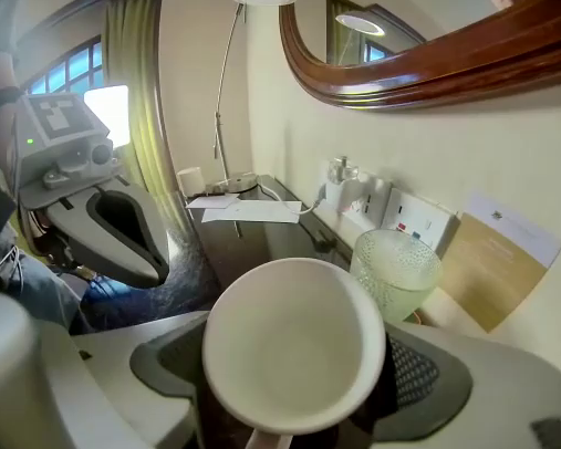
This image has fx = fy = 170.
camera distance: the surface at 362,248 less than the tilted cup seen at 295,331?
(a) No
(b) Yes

a

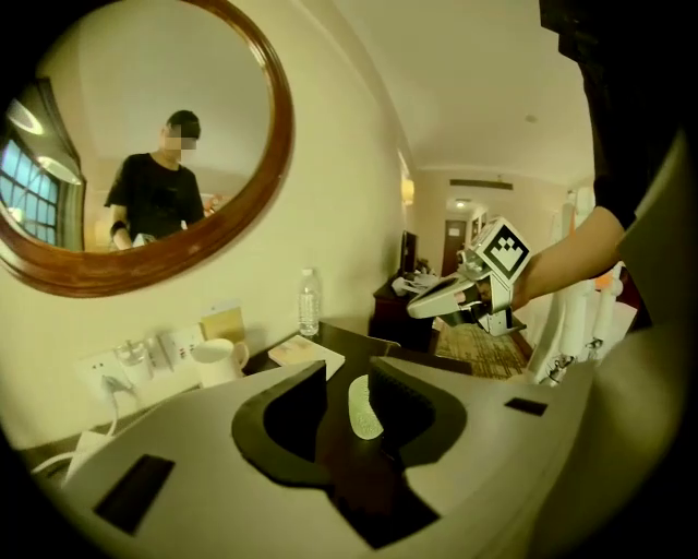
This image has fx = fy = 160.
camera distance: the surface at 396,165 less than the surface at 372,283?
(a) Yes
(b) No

b

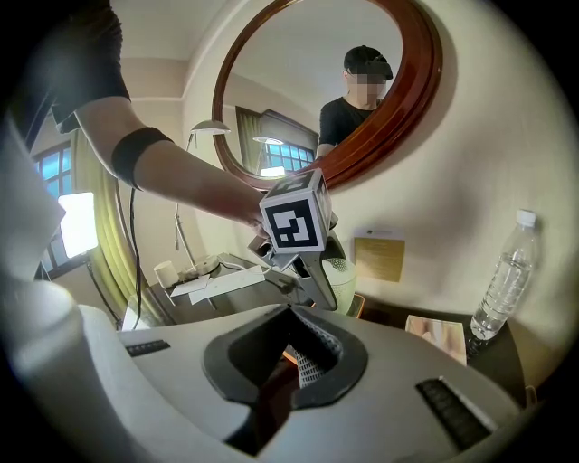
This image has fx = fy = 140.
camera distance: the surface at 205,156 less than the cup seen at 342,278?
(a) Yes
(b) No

b

